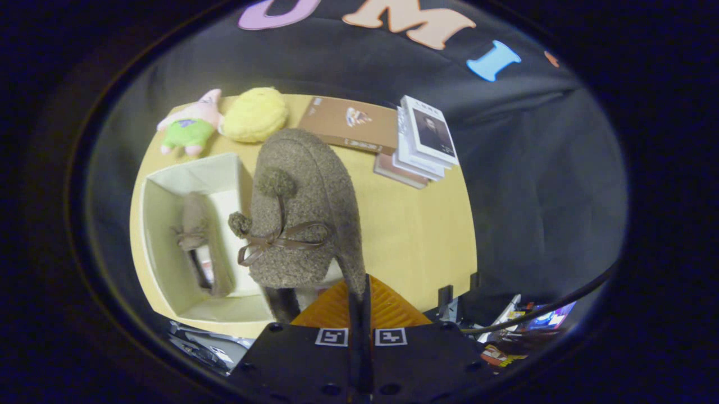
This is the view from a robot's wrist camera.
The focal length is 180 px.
How far from the camera would you say the brown book @ x=350, y=123 is in centimeters? -> 42.7 centimetres
Next: the yellow tabletop @ x=415, y=224 or the yellow plush @ x=256, y=115, which is closer to the camera? -> the yellow plush
How far is the spot at pixel x=428, y=88 beyond the spot at pixel x=236, y=156 as seen from the camera in centimeters? -> 36.2 centimetres
